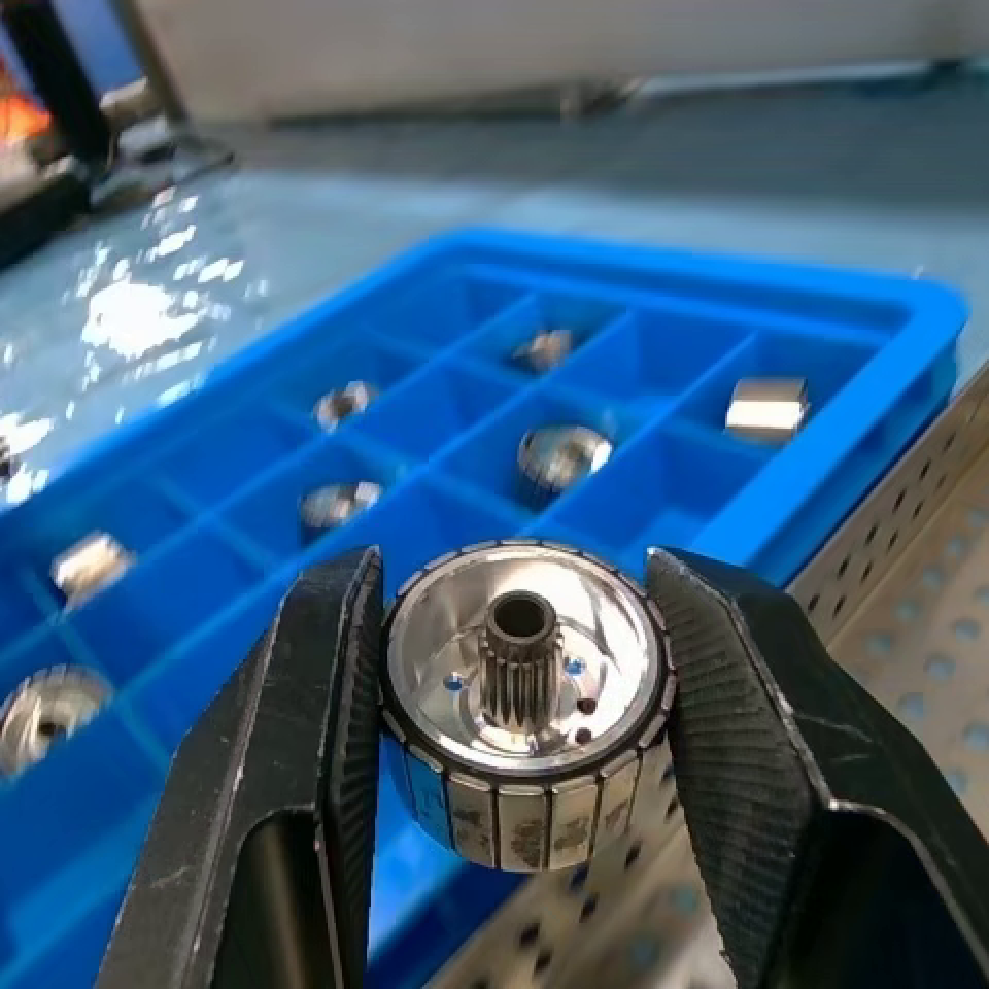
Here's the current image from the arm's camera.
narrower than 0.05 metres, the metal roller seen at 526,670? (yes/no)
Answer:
Yes.
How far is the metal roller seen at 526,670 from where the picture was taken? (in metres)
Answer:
0.080
